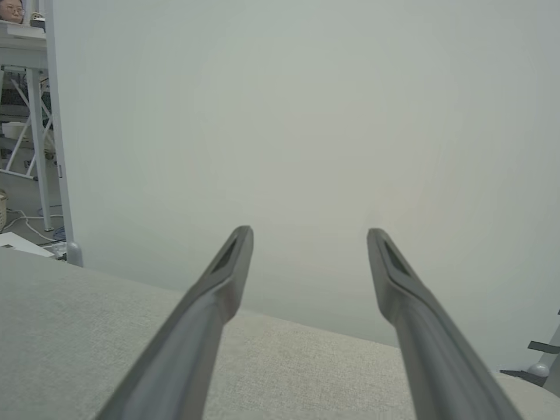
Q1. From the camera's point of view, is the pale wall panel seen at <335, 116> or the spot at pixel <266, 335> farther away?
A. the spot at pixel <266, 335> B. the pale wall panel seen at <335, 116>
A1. B

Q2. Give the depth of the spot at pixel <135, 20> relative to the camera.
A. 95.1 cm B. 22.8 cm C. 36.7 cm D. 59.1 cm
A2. D

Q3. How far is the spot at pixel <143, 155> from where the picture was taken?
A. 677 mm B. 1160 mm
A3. A

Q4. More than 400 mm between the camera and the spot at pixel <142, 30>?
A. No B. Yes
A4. B

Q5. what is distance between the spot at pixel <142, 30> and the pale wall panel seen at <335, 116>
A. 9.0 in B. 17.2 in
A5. B

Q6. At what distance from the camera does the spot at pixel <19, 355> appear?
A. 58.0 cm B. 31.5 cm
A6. B

